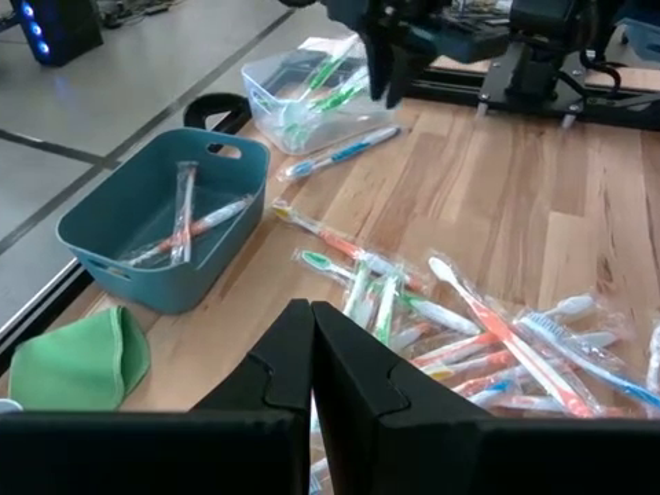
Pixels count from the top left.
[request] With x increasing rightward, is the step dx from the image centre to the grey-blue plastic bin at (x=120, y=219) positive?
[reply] No.
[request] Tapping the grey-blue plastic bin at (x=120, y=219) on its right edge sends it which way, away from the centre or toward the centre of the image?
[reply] Away from the centre.
